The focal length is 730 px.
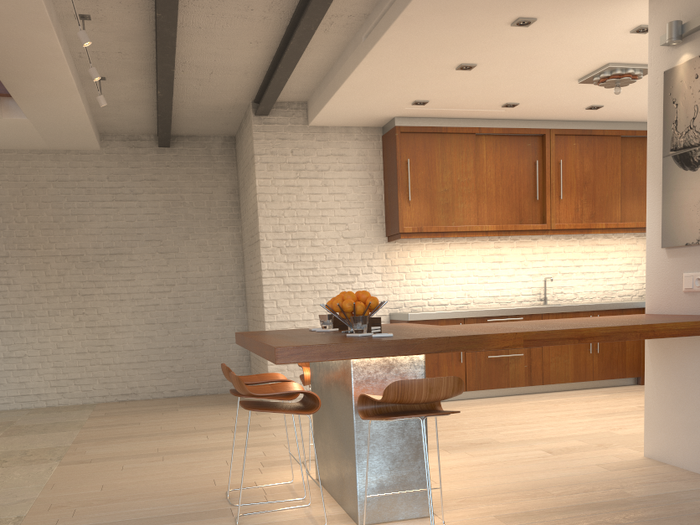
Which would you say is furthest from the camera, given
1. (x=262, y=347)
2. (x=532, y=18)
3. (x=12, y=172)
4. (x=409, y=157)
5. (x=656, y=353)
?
(x=12, y=172)

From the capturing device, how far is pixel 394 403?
9.74ft

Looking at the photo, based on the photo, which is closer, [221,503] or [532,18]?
[221,503]

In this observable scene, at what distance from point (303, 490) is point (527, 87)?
4.16 m

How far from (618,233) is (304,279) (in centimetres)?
343

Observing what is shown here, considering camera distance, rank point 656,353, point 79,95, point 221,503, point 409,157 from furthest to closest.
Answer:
point 409,157, point 79,95, point 656,353, point 221,503

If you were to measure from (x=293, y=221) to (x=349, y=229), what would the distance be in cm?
59

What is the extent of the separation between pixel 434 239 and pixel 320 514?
4.73 m

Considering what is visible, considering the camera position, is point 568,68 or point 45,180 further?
point 45,180

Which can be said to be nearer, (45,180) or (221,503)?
(221,503)

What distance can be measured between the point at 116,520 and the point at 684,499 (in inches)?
116

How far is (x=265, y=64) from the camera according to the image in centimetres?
649

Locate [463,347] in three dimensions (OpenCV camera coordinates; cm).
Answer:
(50, 37, 320)

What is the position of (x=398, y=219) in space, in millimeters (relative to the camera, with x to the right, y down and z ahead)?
(478, -407, 7415)

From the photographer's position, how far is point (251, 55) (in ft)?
20.5

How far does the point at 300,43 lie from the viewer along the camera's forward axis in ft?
18.3

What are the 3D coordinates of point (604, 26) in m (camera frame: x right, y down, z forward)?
(1.70, -1.54, 5.21)

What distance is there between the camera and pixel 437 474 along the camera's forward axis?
14.2ft

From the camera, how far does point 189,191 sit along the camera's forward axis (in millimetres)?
8887

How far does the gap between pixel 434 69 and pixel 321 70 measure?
1.16m

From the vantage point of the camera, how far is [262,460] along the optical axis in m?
4.95

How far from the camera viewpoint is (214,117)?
26.8 feet

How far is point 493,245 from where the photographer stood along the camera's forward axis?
8.13m
